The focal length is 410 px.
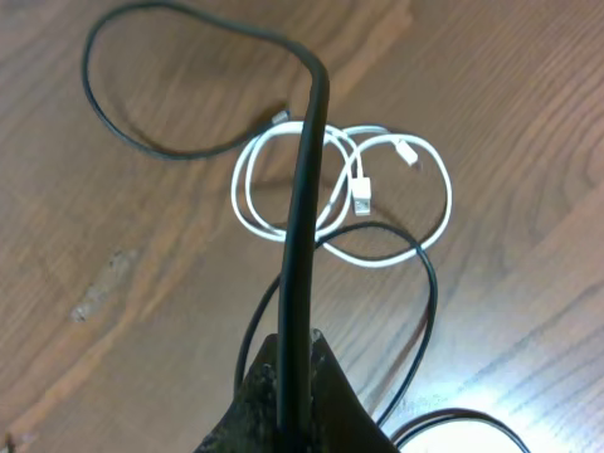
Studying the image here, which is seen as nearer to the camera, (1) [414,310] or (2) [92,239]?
(1) [414,310]

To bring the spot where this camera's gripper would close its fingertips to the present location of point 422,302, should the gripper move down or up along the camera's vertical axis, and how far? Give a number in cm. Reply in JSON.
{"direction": "down", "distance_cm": 2.3}

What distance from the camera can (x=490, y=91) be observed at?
12.20 inches

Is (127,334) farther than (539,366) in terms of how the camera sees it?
Yes

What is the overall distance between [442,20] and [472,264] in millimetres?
187

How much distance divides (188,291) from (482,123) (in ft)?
0.865

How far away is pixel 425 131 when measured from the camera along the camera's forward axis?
0.314 metres

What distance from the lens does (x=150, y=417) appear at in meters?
0.333

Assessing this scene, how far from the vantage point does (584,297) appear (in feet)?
0.990

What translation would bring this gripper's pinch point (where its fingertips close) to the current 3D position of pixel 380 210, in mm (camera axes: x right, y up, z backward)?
(65, 47, -222)

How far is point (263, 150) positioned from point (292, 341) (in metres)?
0.264

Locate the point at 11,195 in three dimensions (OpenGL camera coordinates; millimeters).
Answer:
(-259, 28, -350)

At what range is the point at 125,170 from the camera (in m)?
0.339

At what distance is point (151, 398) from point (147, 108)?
24.2 cm

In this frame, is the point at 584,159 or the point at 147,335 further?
the point at 147,335

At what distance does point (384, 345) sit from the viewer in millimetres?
315

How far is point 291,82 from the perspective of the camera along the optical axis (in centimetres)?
32.5

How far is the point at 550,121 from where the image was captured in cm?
30.5

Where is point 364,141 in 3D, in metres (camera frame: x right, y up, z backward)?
(0.048, 0.066, -0.319)

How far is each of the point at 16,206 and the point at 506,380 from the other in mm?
427

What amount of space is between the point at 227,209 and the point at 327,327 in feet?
0.404

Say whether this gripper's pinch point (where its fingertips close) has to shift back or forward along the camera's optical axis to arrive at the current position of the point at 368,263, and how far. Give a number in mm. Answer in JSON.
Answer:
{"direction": "forward", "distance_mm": 221}

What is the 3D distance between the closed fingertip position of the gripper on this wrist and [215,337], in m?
0.249

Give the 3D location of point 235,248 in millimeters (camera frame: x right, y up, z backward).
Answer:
(-53, -18, -328)

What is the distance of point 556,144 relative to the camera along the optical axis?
30.5 cm
